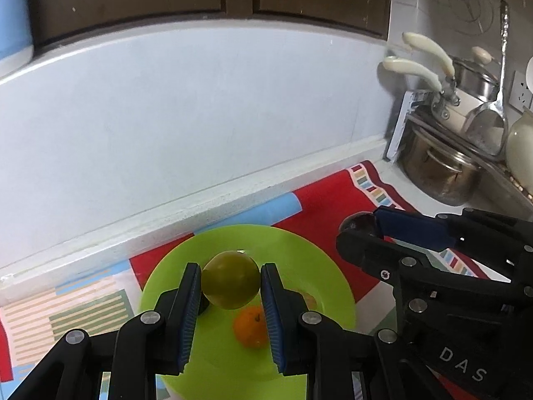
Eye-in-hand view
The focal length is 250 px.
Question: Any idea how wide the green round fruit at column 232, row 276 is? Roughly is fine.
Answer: 3 cm

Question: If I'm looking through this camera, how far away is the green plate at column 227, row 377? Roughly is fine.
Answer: 19 cm

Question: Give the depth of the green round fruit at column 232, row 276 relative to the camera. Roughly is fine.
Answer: 11 cm

